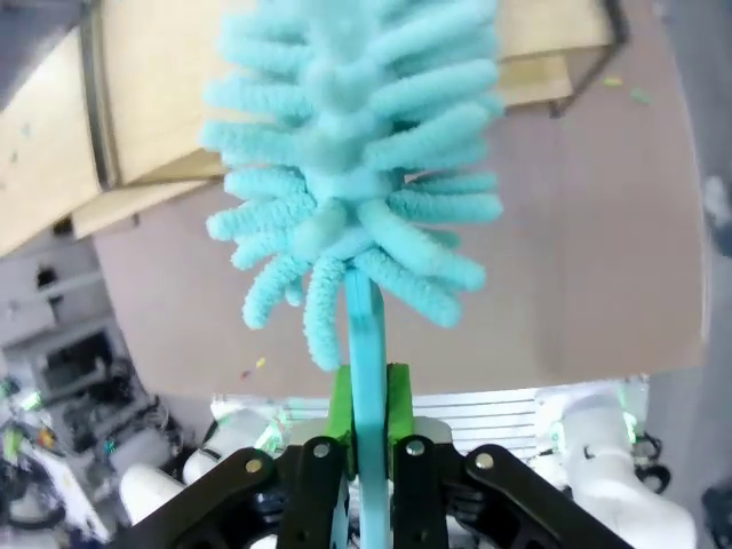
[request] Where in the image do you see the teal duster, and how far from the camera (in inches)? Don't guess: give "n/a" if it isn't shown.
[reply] (353,150), 4 in
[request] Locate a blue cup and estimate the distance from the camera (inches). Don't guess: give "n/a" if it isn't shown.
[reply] n/a
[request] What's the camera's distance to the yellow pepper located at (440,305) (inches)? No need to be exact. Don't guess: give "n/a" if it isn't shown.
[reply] n/a
